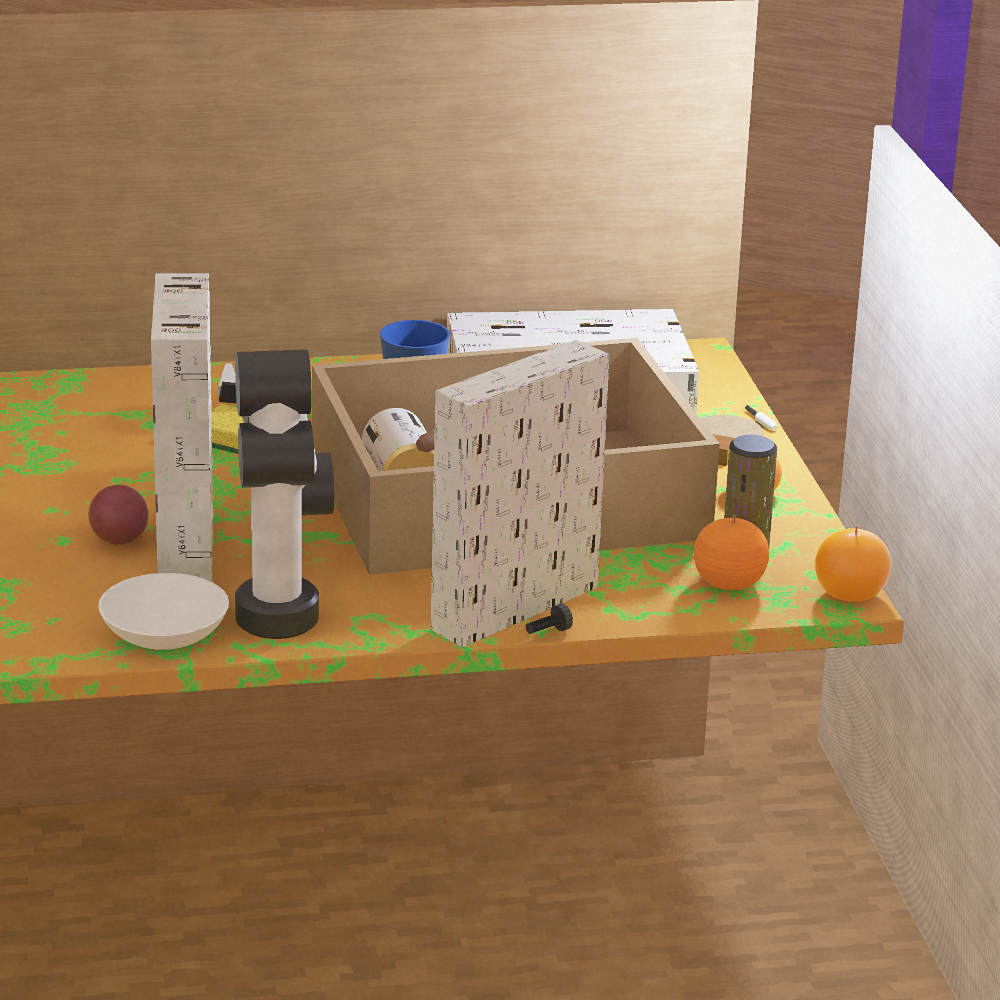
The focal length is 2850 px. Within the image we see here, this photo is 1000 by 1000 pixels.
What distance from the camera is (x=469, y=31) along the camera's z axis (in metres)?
3.488

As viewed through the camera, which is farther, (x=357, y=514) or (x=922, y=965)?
(x=922, y=965)

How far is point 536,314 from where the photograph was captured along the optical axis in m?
3.647

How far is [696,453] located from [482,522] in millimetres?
339

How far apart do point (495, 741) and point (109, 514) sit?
0.982m

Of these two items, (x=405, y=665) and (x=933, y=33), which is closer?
(x=405, y=665)

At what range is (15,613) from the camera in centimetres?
303.1

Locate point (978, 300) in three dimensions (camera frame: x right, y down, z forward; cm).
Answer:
(55.8, -23.3, 332.1)

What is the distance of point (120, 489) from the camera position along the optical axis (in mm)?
3151

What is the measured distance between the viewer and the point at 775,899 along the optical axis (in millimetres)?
3725

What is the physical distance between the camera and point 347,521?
3219 millimetres

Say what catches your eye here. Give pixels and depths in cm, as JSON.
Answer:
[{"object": "bolt", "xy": [555, 619], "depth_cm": 301.8}]

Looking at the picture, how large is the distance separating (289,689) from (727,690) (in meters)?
0.707

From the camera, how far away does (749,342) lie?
5345mm

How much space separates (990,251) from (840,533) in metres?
0.426

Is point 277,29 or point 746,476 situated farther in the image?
point 277,29

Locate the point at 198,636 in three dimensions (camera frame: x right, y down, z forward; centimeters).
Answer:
(-31.2, 14.1, 294.6)

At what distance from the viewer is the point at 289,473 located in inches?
115.04
